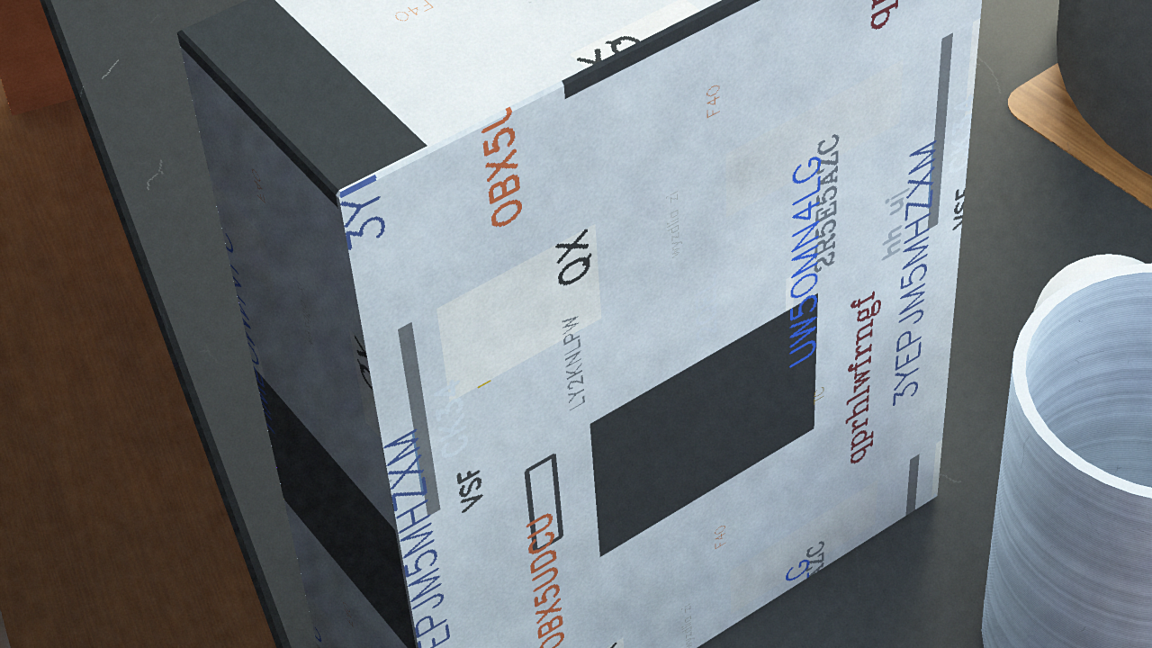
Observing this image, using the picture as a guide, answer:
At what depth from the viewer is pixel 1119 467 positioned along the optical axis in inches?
24.13

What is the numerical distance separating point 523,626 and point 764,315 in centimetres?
9.6

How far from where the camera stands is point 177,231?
0.738m

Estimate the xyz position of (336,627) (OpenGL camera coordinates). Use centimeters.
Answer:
(-6.2, -7.8, -59.4)

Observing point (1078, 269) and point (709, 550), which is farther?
point (1078, 269)

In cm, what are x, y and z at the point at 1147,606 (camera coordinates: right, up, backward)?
(13.4, -6.6, -53.8)

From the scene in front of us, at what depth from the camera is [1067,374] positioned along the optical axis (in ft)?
1.901

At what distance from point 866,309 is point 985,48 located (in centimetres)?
24.2

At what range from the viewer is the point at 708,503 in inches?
22.62

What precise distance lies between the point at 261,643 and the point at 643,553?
96.2cm

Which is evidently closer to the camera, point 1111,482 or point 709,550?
point 1111,482

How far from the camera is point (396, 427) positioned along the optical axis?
0.483 meters

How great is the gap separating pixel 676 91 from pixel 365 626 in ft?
0.559

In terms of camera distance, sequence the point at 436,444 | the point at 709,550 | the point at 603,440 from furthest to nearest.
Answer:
1. the point at 709,550
2. the point at 603,440
3. the point at 436,444

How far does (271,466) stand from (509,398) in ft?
0.604

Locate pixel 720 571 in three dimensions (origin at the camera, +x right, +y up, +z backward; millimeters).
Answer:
(37, -64, -597)

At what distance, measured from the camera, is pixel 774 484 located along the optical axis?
0.588 metres

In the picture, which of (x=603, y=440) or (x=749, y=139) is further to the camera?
(x=603, y=440)

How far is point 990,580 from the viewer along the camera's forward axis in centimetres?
59.2

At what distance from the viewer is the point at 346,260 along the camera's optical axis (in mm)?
447

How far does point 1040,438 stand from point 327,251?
17.6cm

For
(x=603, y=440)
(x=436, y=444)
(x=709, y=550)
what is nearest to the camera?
(x=436, y=444)

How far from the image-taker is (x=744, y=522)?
1.937 ft
